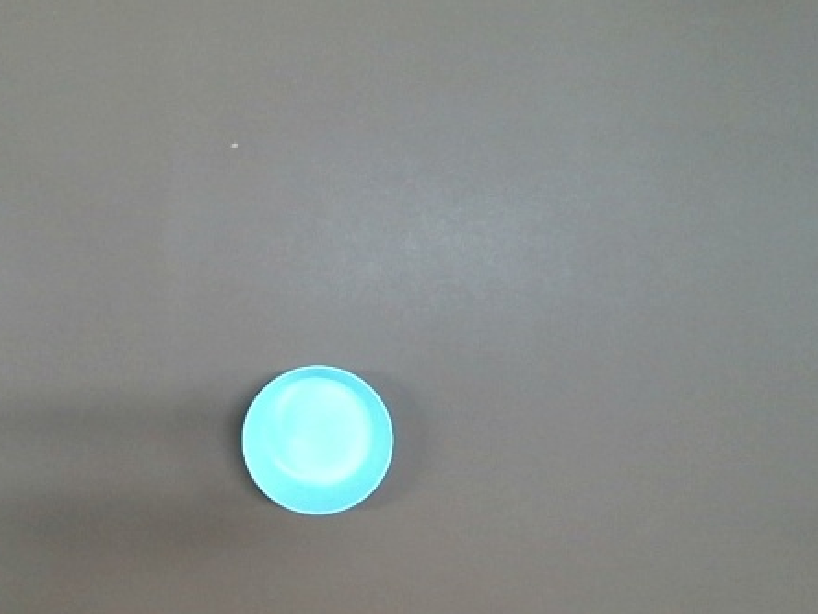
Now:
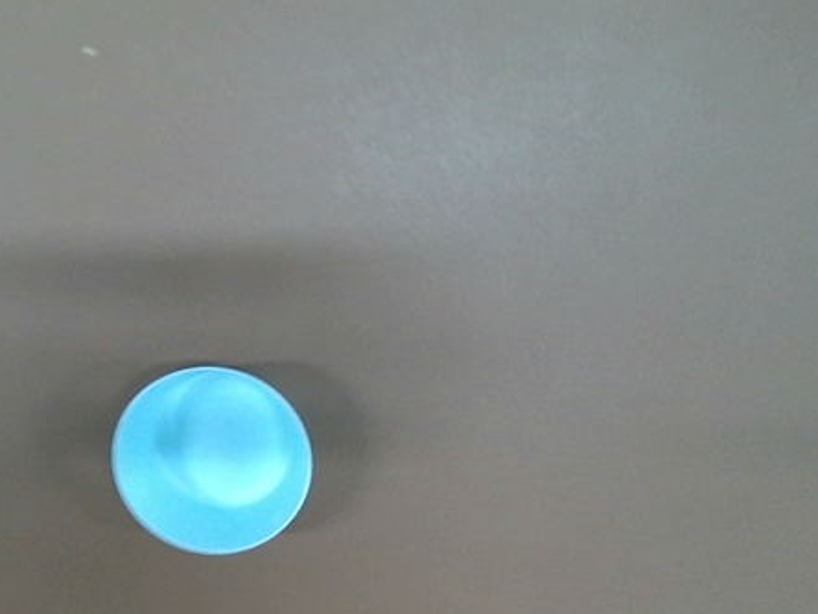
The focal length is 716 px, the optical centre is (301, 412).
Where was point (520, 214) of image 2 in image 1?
[540, 263]
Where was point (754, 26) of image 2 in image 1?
[693, 138]
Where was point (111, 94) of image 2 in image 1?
[247, 176]
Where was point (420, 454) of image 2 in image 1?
[470, 444]
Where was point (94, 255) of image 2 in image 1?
[227, 290]
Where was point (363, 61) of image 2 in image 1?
[428, 157]
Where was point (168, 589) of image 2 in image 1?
[267, 560]
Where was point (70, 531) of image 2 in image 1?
[190, 511]
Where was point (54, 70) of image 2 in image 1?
[207, 159]
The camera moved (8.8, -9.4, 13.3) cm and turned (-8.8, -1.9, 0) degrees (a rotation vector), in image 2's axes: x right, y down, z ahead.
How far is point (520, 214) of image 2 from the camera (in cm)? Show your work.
Match in image 1: (540, 263)
Lens distortion: small
Corrected for the turn = (540, 263) rotated by (8.8, 1.9, 0) degrees = (578, 141)
Parallax in y = 141 - 214 = -73 px
Pixels from centre = 141 - 412 = -271 px
Depth = (focal length × move down - pixels from centre × move ahead) / parallax = (716 × (-9.4) - (-271) × 13.3) / (-73) = (-6730.4 - (-3604.3)) / (-73) = -3126.1 / (-73) = 42.8 cm
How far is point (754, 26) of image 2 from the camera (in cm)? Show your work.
Match in image 1: (693, 138)
Lens distortion: small
Corrected for the turn = (693, 138) rotated by (8.8, 1.9, 0) degrees = (756, -4)
Parallax in y = -4 - 26 = -30 px
Pixels from centre = -4 - 412 = -416 px
Depth = (focal length × move down - pixels from centre × move ahead) / parallax = (716 × (-9.4) - (-416) × 13.3) / (-30) = (-6730.4 - (-5532.8)) / (-30) = -1197.6 / (-30) = 39.9 cm
